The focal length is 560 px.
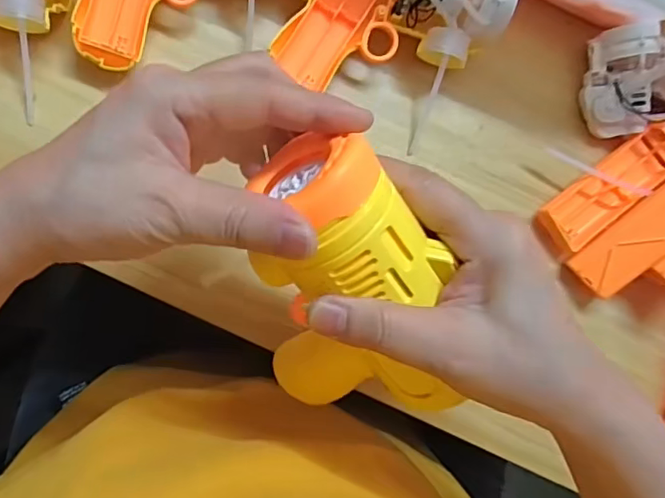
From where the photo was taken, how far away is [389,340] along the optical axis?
218 mm

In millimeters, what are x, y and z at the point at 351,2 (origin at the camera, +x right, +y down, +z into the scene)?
(10, -153, 345)

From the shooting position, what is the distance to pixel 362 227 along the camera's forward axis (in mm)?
211

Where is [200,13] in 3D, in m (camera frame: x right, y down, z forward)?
(-0.085, -0.150, 0.340)

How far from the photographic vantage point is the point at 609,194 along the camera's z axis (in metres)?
0.398

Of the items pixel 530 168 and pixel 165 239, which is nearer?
pixel 165 239

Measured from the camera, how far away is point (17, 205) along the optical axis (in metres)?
0.185

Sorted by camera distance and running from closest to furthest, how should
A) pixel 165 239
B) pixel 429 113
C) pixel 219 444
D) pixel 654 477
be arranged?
pixel 165 239
pixel 654 477
pixel 219 444
pixel 429 113

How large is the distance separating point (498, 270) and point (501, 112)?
7.79 inches

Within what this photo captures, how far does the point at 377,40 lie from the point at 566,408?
0.234 m

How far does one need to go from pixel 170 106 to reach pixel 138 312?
34.8 cm

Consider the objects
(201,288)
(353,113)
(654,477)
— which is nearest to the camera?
(353,113)

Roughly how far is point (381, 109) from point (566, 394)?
0.211m

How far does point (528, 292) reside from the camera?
0.764ft

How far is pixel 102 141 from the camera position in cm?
18.8

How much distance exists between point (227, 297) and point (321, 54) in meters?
0.163

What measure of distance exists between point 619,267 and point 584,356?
160mm

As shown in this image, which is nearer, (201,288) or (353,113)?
(353,113)

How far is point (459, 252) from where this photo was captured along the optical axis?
0.235 meters

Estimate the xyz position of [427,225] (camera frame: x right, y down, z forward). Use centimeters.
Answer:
(3.8, -1.0, 24.1)

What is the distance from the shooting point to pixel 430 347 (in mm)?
220

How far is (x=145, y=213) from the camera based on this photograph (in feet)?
0.620

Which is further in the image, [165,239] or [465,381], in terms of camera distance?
[465,381]
